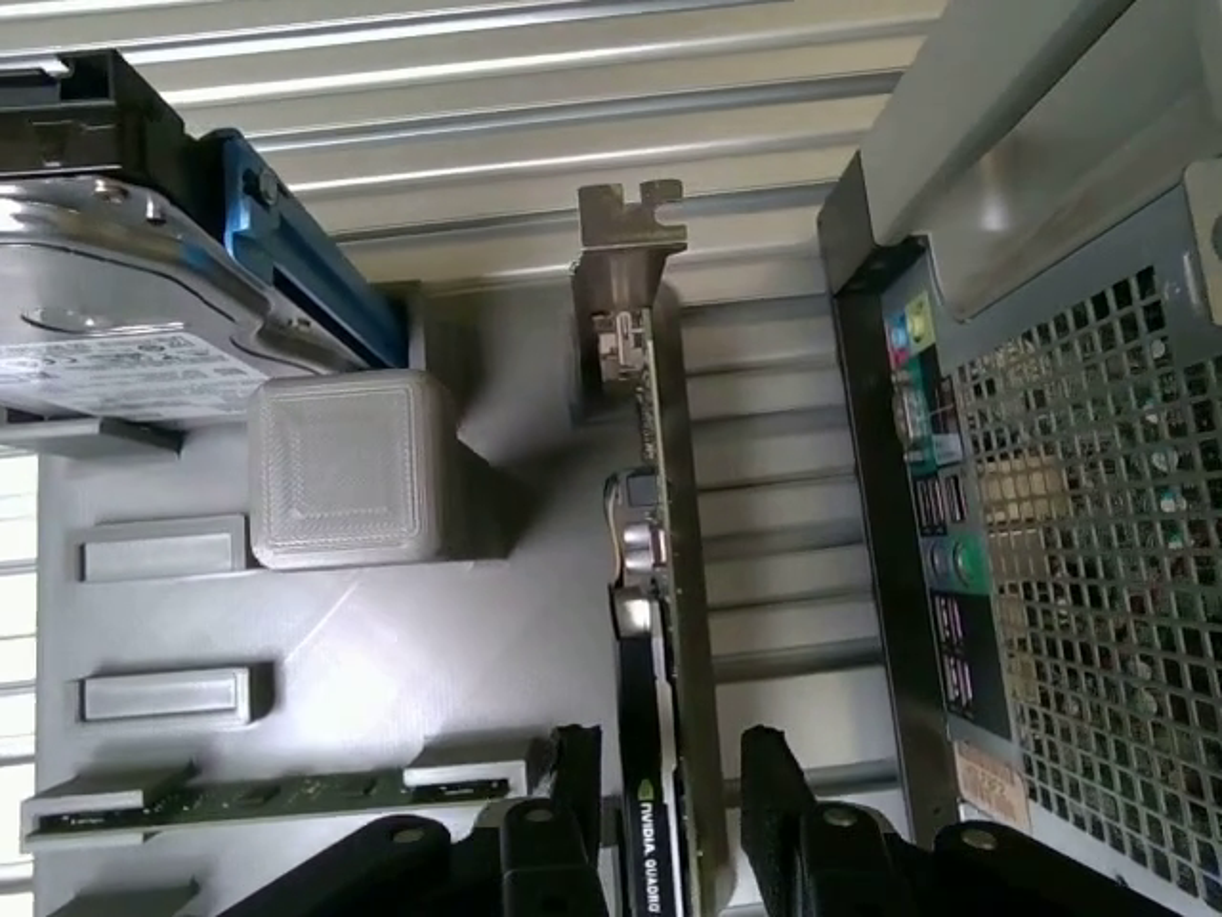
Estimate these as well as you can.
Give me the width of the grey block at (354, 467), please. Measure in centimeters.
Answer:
3
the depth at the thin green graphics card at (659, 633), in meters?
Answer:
0.17
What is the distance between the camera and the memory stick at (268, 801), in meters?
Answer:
0.22
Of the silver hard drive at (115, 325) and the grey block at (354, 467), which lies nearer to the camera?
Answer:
grey block
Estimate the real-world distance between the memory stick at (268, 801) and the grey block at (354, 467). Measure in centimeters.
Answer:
16
